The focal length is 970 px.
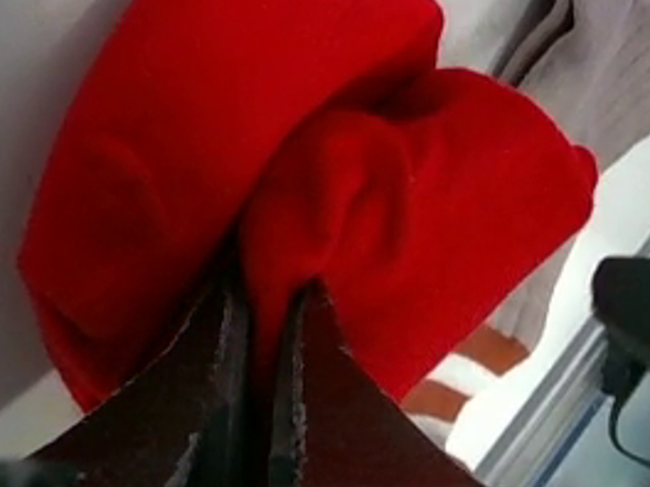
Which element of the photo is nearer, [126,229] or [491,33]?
[126,229]

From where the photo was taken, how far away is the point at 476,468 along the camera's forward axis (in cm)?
34.9

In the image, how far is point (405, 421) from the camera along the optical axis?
9.1cm

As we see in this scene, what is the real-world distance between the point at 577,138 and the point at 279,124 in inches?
5.30

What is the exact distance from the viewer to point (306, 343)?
0.370 feet

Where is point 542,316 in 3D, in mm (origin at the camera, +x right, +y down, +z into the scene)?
(60, 20, 269)

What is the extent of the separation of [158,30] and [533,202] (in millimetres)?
67

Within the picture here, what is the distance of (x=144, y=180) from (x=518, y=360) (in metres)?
0.170

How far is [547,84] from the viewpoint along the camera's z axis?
0.208m

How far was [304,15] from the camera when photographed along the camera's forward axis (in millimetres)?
131

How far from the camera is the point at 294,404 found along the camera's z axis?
0.094 metres

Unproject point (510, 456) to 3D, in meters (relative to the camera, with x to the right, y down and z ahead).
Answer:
(0.071, 0.081, 0.377)

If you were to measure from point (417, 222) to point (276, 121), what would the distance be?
30mm

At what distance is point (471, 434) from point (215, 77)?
0.227 meters

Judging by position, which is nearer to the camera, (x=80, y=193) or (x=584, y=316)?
(x=80, y=193)

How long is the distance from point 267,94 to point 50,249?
0.035 m

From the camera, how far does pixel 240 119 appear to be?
127mm

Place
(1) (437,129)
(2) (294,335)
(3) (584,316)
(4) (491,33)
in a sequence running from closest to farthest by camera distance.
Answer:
1. (2) (294,335)
2. (1) (437,129)
3. (4) (491,33)
4. (3) (584,316)

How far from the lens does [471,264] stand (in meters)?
0.152

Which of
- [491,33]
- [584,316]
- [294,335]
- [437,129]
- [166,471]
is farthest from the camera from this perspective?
[584,316]

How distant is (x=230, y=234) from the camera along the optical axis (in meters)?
0.137

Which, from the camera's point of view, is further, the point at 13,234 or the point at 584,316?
the point at 584,316

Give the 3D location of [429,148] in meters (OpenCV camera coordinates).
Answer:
(0.016, -0.015, 0.148)
